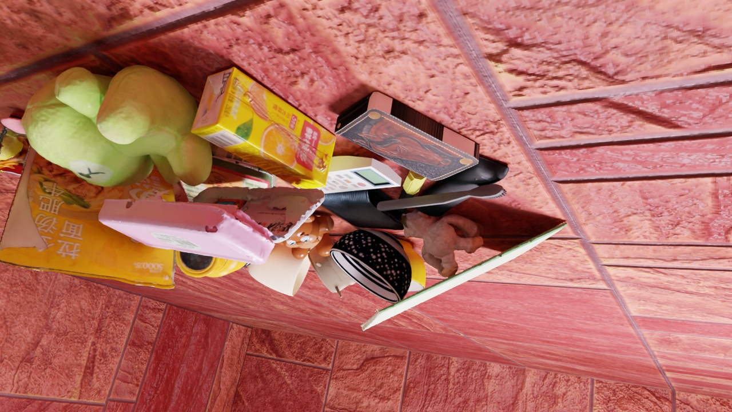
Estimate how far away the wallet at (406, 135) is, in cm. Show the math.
Edge pixels: (348, 108), (469, 168)
Actual size ≈ 12.6 cm
Size in the image = √((469 − 348)² + (168 − 108)²) = 135 px
Focal length ≈ 520 px
Distance = focal length × actual size ÷ size in the image = 520 × 12.6 ÷ 135 = 48.5 cm
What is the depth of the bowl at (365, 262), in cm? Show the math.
Edge pixels: (340, 238), (409, 289)
Actual size ≈ 11.9 cm
Size in the image = √((409 − 340)² + (289 − 238)²) = 86 px
Distance = focal length × actual size ÷ size in the image = 520 × 11.9 ÷ 86 = 72.0 cm
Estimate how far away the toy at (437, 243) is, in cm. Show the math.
Edge pixels: (402, 216), (457, 269)
Actual size ≈ 9.8 cm
Size in the image = √((457 − 402)² + (269 − 216)²) = 76 px
Distance = focal length × actual size ÷ size in the image = 520 × 9.8 ÷ 76 = 67.1 cm
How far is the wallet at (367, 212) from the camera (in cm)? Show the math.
Edge pixels: (322, 205), (402, 211)
Actual size ≈ 10.5 cm
Size in the image = √((402 − 322)² + (211 − 205)²) = 80 px
Distance = focal length × actual size ÷ size in the image = 520 × 10.5 ÷ 80 = 68.2 cm
